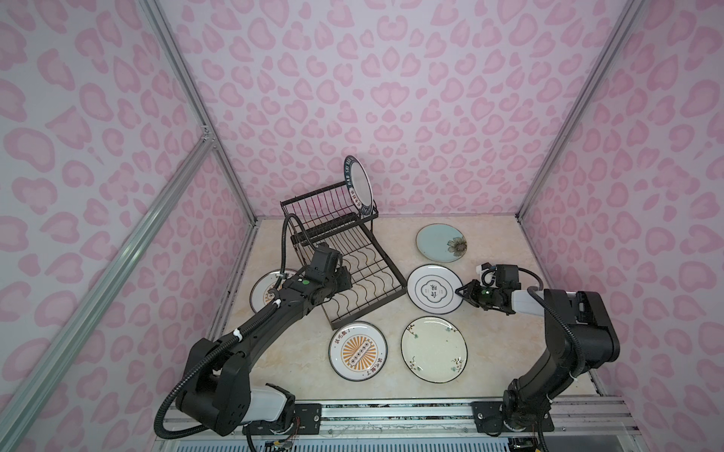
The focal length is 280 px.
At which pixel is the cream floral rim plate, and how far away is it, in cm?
(434, 349), 86.2 cm
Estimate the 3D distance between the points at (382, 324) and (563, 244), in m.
0.71
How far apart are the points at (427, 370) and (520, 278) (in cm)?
37.6
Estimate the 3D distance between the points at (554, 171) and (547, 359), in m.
0.78
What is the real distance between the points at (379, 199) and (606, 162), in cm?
75.5
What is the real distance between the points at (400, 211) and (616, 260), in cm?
74.9
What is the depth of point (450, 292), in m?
0.99
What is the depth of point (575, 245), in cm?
96.0
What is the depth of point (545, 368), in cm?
57.0
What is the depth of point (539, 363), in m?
0.59
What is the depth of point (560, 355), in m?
0.49
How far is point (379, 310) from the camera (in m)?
0.94
